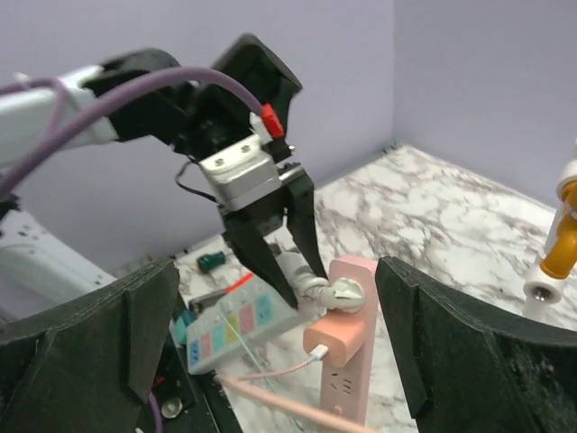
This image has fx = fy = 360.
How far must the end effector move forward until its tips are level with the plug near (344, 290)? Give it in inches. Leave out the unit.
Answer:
2.8
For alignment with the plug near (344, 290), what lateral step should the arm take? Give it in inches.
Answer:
right 2.1
